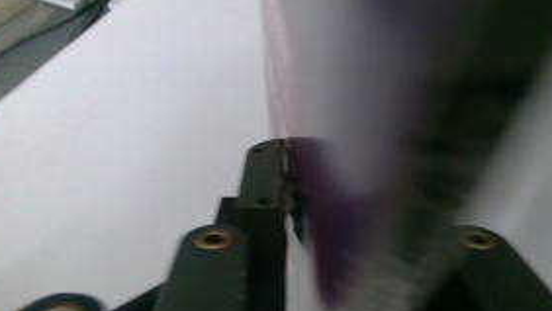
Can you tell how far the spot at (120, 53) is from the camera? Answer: ~0.442 m.
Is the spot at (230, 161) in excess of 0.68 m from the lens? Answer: No.
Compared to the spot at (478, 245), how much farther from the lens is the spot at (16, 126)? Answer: ~0.312 m.
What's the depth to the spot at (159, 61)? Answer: ~0.430 m.
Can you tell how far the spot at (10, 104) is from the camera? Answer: ~0.406 m.
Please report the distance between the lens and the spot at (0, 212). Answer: ~0.326 m.
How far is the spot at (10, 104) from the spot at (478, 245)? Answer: ~0.440 m.
